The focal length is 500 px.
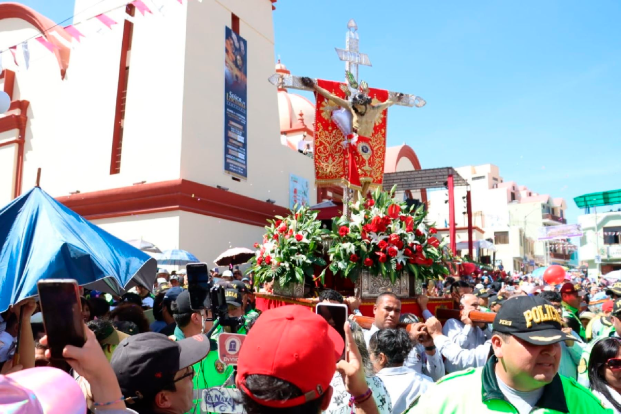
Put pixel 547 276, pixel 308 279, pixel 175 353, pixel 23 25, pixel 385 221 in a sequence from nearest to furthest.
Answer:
pixel 175 353 < pixel 385 221 < pixel 308 279 < pixel 547 276 < pixel 23 25

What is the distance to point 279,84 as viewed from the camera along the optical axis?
33.1 ft

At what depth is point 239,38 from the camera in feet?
57.4

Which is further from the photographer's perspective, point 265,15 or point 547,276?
point 265,15

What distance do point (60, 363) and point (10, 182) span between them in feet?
60.8

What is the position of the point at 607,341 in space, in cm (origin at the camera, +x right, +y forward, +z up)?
(193, 323, -88)

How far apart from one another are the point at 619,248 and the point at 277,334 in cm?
5294

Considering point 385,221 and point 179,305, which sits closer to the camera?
point 179,305

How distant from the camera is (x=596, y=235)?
46.0 metres

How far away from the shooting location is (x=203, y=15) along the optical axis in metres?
16.1

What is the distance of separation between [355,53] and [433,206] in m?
43.3

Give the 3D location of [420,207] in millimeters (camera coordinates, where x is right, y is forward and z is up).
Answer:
(1489, 6734, -4)

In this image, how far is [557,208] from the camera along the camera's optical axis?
66.8 metres

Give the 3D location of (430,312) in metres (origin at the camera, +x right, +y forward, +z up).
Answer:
(1.43, 5.91, -1.26)

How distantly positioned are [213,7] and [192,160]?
541cm

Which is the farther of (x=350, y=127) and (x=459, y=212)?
(x=459, y=212)

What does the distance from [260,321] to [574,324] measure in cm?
458

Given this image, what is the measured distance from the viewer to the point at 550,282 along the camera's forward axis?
9477mm

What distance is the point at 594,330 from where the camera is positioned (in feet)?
18.6

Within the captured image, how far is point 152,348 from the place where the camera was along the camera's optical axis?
2.13 m

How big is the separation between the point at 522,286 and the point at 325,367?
1162 cm

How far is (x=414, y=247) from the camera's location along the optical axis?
20.9 feet

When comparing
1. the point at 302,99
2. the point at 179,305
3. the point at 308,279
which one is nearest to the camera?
the point at 179,305
